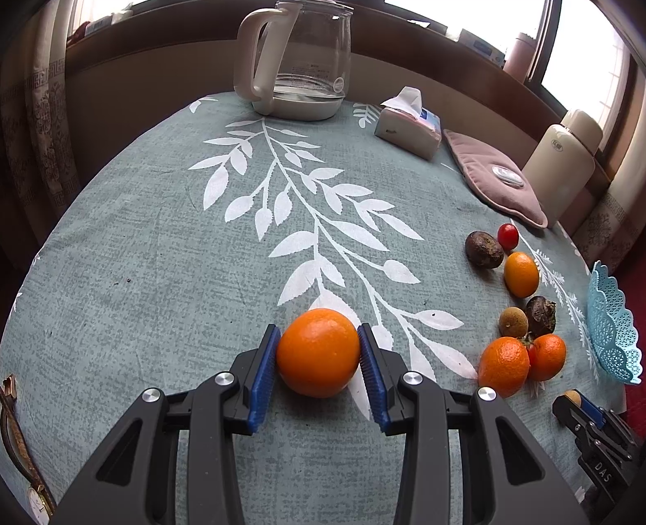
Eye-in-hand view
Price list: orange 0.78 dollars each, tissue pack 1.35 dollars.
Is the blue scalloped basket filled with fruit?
No, the blue scalloped basket has no fruit in it.
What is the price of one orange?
One orange costs 0.78 dollars.
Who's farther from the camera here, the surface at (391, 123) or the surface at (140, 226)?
the surface at (391, 123)
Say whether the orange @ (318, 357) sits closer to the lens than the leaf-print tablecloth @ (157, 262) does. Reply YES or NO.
YES
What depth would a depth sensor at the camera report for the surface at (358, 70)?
approx. 41.2 centimeters
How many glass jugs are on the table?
There is one glass jug on the table.
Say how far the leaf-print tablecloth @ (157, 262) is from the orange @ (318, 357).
approx. 11.3 centimeters
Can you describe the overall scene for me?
A round table with a grey-green, leaf-patterned cloth stands by a curved window with curtains. A gripper is closing around an orange fruit at the front, while more fruit is grouped to the right. A glass jug, a tissue pack, a pink pouch and a pale bottle sit toward the back.
